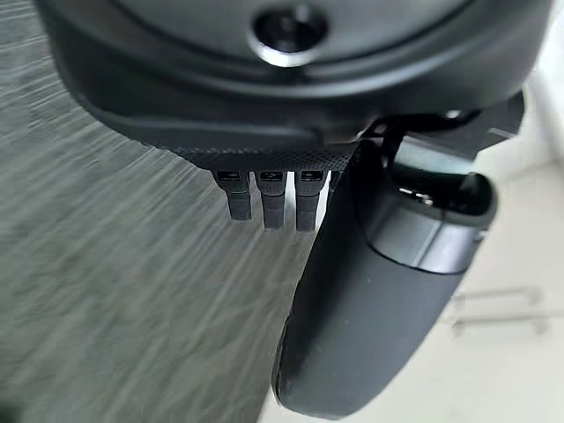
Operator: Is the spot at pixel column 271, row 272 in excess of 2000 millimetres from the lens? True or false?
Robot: False.
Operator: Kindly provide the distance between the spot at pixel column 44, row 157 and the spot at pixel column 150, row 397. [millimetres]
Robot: Roughly 514 millimetres.
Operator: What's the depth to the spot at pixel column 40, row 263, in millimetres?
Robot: Roughly 475 millimetres.
